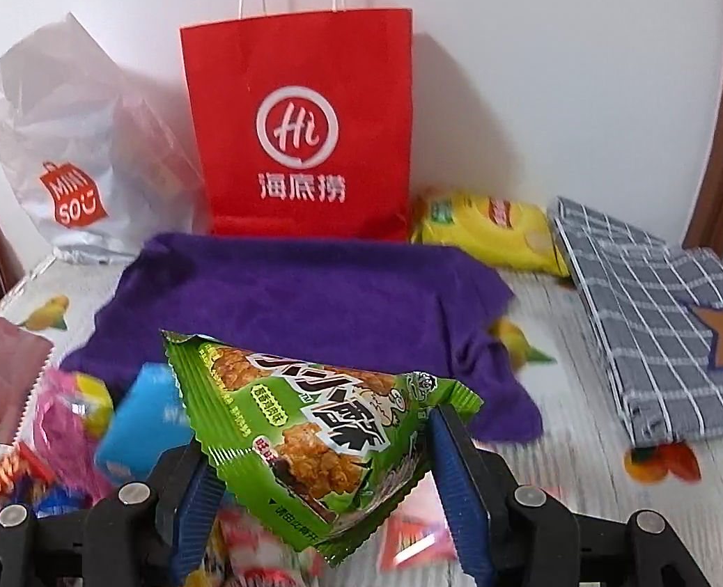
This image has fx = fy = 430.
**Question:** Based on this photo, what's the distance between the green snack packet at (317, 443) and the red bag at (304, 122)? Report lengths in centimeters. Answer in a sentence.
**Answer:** The vector from the green snack packet at (317, 443) to the red bag at (304, 122) has a length of 37.4 cm.

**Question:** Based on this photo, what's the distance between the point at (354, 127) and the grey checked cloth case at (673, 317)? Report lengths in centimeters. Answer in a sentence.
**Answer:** The vector from the point at (354, 127) to the grey checked cloth case at (673, 317) has a length of 39.1 cm.

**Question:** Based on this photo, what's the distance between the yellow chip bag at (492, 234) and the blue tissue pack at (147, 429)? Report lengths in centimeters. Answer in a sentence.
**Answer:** The vector from the yellow chip bag at (492, 234) to the blue tissue pack at (147, 429) has a length of 39.5 cm.

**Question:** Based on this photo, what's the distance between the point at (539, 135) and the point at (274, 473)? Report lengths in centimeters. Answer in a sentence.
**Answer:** The vector from the point at (539, 135) to the point at (274, 473) has a length of 53.2 cm.

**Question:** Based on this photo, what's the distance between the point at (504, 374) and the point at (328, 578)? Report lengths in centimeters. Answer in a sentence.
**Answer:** The vector from the point at (504, 374) to the point at (328, 578) has a length of 19.7 cm.

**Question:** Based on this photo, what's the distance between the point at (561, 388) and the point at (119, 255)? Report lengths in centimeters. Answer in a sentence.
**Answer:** The vector from the point at (561, 388) to the point at (119, 255) has a length of 51.8 cm.

